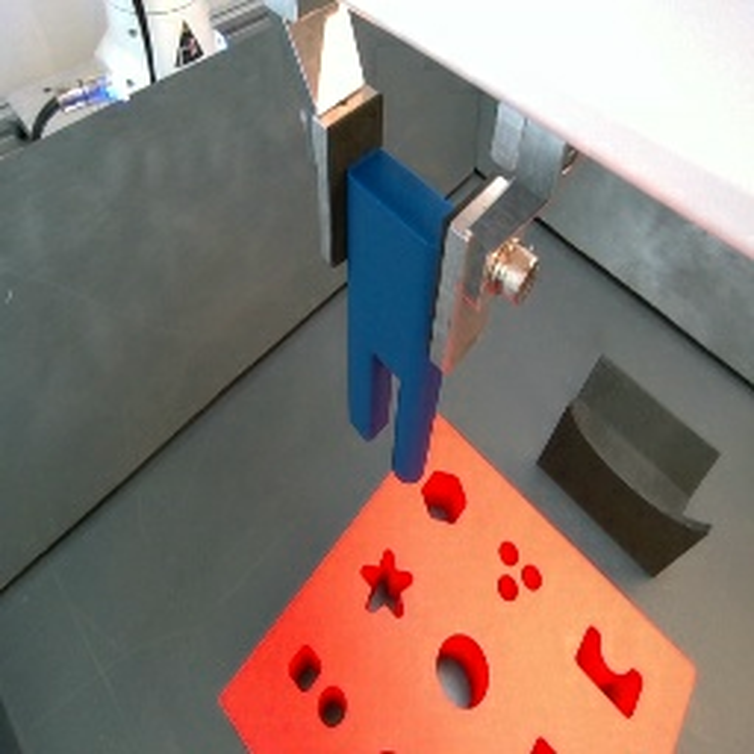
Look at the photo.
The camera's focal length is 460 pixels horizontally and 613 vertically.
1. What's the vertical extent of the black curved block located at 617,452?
2.4 inches
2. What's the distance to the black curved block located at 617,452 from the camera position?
17.2 inches
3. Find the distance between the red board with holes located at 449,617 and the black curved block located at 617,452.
9.0 inches
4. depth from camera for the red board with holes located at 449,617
12.5 inches
